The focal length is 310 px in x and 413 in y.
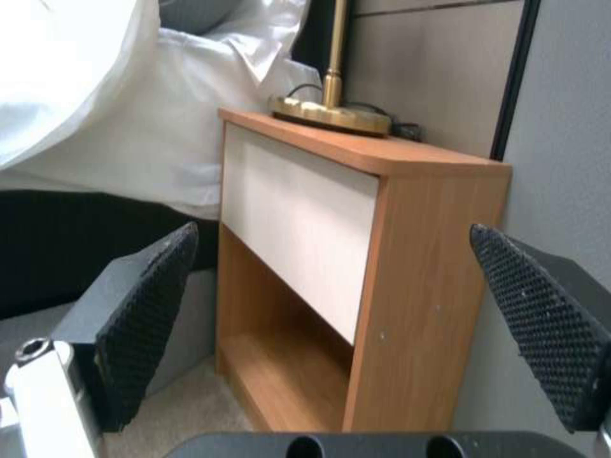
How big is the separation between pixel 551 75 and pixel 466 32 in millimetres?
120

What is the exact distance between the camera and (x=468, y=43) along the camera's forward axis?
445mm

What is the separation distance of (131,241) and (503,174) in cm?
53.8

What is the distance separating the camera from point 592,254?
0.368m

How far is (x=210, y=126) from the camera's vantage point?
1.600ft

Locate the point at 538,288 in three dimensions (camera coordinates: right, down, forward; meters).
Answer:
(0.065, 0.013, 0.086)

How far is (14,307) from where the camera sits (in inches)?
16.06

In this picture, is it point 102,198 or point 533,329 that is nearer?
point 533,329

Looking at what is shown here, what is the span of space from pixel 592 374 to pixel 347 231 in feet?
0.808

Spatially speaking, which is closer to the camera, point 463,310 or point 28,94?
point 28,94

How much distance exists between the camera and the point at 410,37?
0.508 meters

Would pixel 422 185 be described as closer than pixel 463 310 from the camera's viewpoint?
Yes

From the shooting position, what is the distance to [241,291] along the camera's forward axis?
623 mm

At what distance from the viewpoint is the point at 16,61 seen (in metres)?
0.293

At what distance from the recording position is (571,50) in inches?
14.23

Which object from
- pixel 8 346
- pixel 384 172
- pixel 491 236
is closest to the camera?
pixel 491 236

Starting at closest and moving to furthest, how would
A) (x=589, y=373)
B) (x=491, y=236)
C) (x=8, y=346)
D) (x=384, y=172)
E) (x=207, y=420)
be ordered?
(x=589, y=373), (x=491, y=236), (x=384, y=172), (x=8, y=346), (x=207, y=420)

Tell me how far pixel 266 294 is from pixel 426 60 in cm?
44.7

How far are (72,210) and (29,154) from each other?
12.0 centimetres

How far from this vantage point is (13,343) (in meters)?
0.406

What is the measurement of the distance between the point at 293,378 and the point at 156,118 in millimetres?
405

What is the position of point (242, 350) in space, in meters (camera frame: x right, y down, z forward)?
(-0.130, 0.186, 0.620)

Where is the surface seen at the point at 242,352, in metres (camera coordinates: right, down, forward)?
(-0.128, 0.188, 0.614)
